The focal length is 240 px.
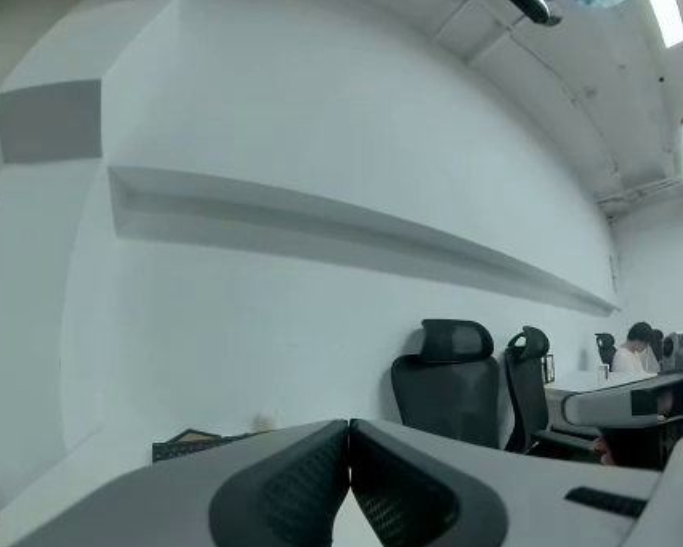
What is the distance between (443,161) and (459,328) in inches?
29.14

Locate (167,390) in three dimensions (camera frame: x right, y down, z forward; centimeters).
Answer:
(-53.5, 34.0, 59.5)

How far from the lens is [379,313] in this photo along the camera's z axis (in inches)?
35.90

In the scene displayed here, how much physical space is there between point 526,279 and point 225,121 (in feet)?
5.884

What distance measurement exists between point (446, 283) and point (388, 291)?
0.331 m

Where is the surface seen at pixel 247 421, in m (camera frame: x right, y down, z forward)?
(-0.303, 0.461, 0.656)

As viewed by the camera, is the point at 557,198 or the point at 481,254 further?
the point at 557,198

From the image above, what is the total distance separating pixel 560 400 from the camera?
96.8cm

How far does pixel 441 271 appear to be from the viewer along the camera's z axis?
3.551 feet

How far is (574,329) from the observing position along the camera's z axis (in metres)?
1.626

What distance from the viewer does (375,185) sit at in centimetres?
83.1

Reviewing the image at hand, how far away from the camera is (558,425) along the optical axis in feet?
2.809

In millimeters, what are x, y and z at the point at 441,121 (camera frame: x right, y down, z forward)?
(499, -791, 1103)

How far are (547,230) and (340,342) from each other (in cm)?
157.8

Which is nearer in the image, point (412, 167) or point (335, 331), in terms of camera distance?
point (335, 331)

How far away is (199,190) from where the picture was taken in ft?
2.303

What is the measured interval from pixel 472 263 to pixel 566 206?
1477 millimetres

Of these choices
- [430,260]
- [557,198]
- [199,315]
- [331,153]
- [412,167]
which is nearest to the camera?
[199,315]

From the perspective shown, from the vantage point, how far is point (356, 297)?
2.927 ft

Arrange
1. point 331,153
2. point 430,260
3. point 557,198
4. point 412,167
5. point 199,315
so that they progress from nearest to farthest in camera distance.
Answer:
point 199,315, point 331,153, point 412,167, point 430,260, point 557,198

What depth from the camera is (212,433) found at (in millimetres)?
607

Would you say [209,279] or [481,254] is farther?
[481,254]

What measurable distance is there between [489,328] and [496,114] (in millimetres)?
1518
